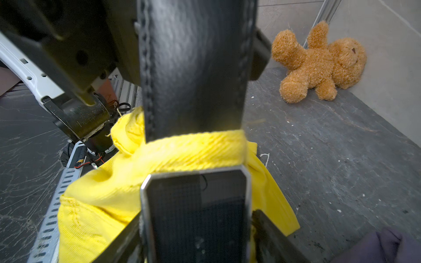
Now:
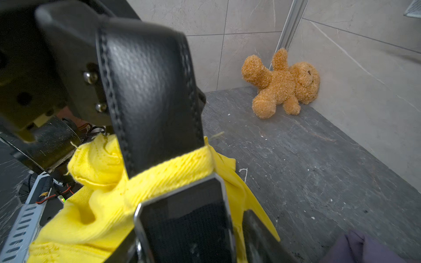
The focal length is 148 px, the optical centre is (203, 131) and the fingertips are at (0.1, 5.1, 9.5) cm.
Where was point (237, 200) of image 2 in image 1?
[257, 183]
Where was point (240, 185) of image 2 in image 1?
[261, 170]
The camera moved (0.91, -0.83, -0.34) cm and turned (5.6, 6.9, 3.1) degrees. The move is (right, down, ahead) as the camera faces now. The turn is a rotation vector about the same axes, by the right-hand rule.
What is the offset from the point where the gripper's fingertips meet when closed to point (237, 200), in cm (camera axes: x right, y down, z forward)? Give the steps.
Match in image 1: (257, 183)
Lens distortion: small
With the camera's turn undone = (257, 183) rotated by (-5.6, -6.9, -3.1) degrees = (242, 195)
Parallax in x = 242 - 237 = 5 px, too small to triangulate
Depth ~ 28.1 cm
Right of the camera ~ 6.6 cm
Down from the camera ~ 12.2 cm
From the fingertips = (right, down, depth) - fingertips = (6.6, 12.2, 28.1) - (0.1, 5.1, 9.5) = (6.5, 7.1, 18.6) cm
Between the fingers? no
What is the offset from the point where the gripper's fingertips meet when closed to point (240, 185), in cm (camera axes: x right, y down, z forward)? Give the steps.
Match in image 1: (261, 170)
Lens distortion: small
With the camera's turn undone = (261, 170) rotated by (-5.6, -6.9, -3.1) degrees = (245, 181)
Parallax in x = 245 - 240 = 5 px, too small to triangulate
Depth ~ 29.3 cm
Right of the camera ~ 7.5 cm
Down from the camera ~ 10.1 cm
From the fingertips = (right, down, depth) - fingertips = (7.5, 10.1, 29.3) - (0.1, 5.1, 9.5) = (7.4, 5.0, 19.8) cm
Between the fingers? no
